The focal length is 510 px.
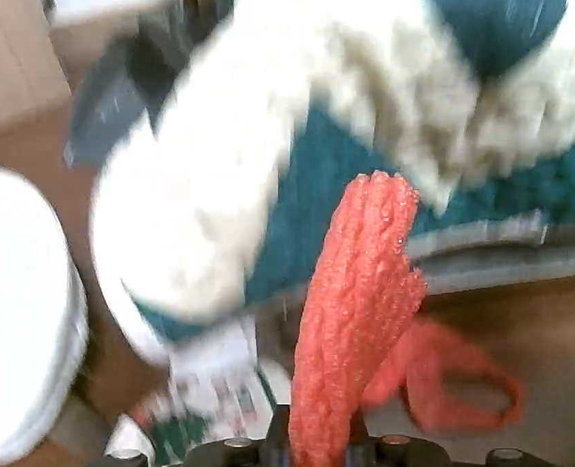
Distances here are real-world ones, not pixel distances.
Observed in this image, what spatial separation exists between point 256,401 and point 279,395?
2.2cm

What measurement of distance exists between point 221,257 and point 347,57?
4.00 inches

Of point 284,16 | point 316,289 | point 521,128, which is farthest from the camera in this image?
point 521,128

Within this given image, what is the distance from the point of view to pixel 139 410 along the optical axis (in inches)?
15.67

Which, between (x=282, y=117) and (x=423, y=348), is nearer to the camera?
(x=282, y=117)

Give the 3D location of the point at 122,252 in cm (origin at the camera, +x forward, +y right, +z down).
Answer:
(21.8, -7.3, 0.7)

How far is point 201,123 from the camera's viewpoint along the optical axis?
0.642 ft

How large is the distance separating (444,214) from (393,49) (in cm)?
14.6

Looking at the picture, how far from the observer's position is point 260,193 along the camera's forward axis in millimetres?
217

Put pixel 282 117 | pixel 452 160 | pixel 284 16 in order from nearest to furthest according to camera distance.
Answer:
1. pixel 284 16
2. pixel 282 117
3. pixel 452 160

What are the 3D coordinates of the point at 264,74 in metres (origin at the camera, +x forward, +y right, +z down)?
(0.188, -0.009, -0.060)

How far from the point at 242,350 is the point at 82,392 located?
179mm

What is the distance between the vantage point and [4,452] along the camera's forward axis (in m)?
0.313

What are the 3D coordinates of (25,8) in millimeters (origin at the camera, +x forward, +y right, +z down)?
(547, -331, -293)

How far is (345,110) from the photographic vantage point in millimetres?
211

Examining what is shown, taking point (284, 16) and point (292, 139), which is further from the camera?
point (292, 139)

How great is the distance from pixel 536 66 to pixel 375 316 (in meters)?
0.146

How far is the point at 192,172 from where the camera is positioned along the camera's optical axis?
20.4 cm

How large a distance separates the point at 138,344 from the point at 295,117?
0.424 ft

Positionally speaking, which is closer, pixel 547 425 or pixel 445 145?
pixel 445 145

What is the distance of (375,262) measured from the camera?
11.2 centimetres

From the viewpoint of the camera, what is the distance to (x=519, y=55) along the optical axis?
187 millimetres

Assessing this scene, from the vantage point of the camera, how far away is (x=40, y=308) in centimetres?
34.4
